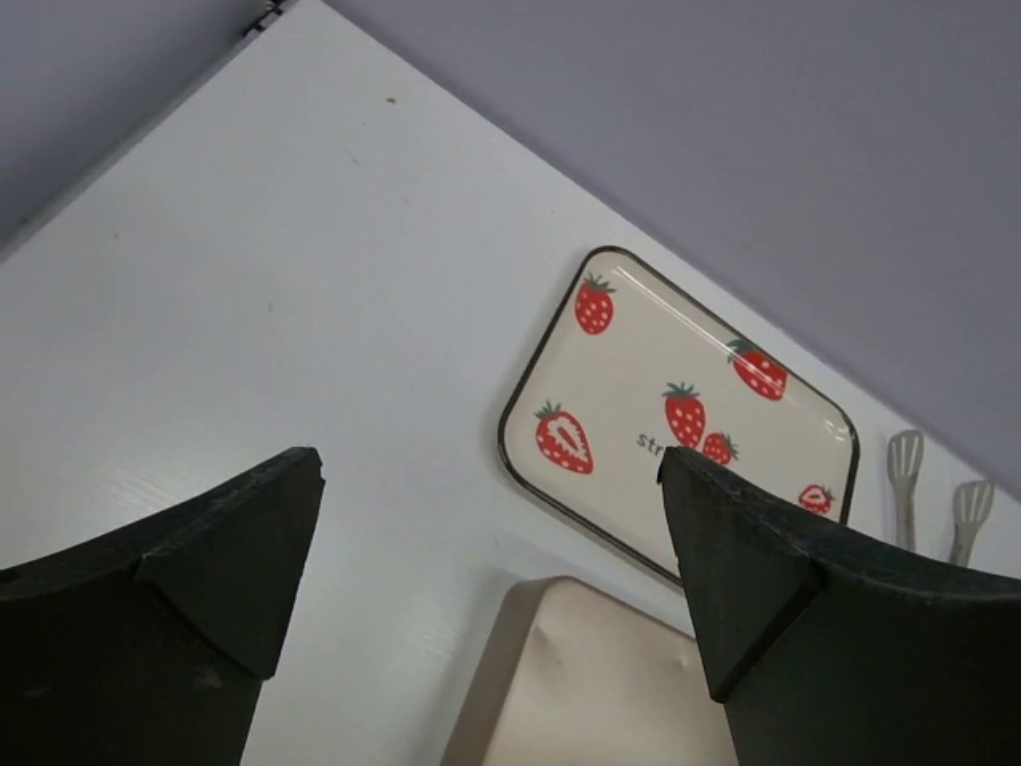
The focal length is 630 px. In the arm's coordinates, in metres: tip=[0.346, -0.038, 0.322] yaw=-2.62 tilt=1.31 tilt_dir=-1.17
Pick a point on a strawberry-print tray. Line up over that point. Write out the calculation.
Strawberry-print tray: at (635, 374)
Spot straight below the gripper: (320, 584)
Error right in the picture: about 0.258 m
Error up in the picture: about 0.194 m
Picture right, in the arm's axes = (cos(yaw), sin(yaw)) = (cos(-2.62), sin(-2.62)) = (-0.867, -0.498)
Picture up, in the arm's axes = (-sin(yaw), cos(yaw)) = (0.498, -0.867)
Move = error right * picture right + error up * picture up = 0.258 * (-0.867, -0.498) + 0.194 * (0.498, -0.867) = (-0.127, -0.297) m
Goal = tip + move = (0.346, -0.038) + (-0.127, -0.297) = (0.219, -0.335) m
Distance to move = sqrt((-0.127)^2 + (-0.297)^2) = 0.323 m
Lined up before the move (within 0.02 m)? 0.323 >= 0.02, so no
